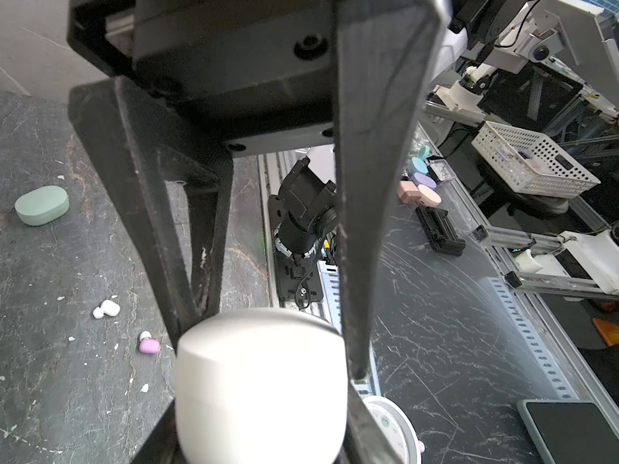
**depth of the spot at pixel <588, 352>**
approx. 0.710 metres

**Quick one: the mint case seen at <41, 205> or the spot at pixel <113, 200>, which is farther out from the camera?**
the mint case seen at <41, 205>

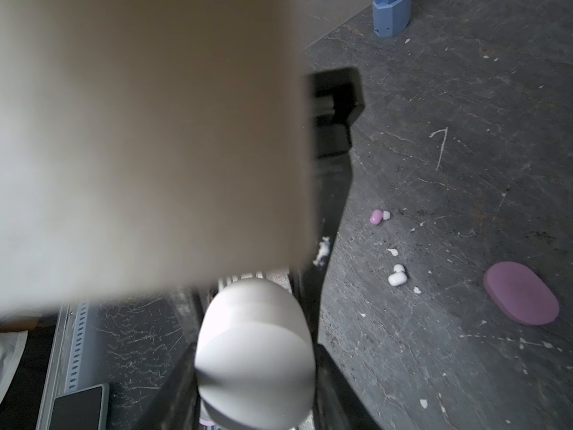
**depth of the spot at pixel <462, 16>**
approx. 0.455 metres

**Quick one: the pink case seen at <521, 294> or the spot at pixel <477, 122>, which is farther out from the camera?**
the spot at pixel <477, 122>

